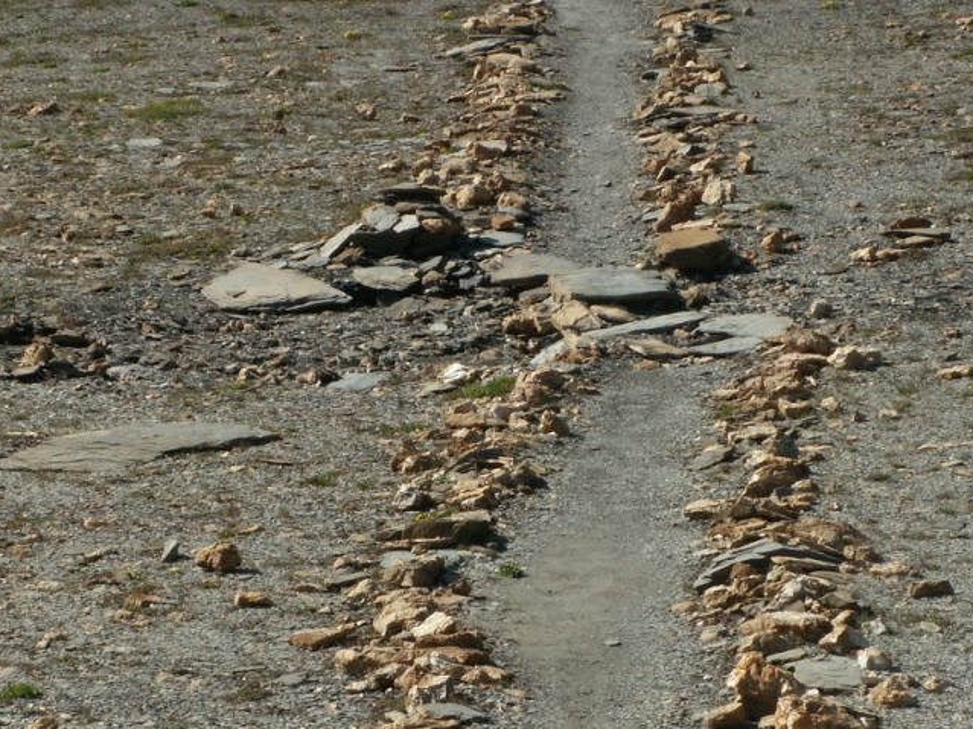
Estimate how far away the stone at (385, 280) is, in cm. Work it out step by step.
Edges: (349, 279), (421, 279)
Actual size ≈ 35.0 cm
Size in the image = 421 − 349 = 72 px
Focal length ≈ 5300 px
Depth = focal length × actual size ÷ size in the image = 5300 × 35.0 ÷ 72 = 2576.4 cm
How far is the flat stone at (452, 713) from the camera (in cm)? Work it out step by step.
Edges: (417, 709), (488, 719)
Actual size ≈ 23.2 cm
Size in the image = √((488 − 417)² + (719 − 709)²) = 72 px
Depth = focal length × actual size ÷ size in the image = 5300 × 23.2 ÷ 72 = 1707.8 cm
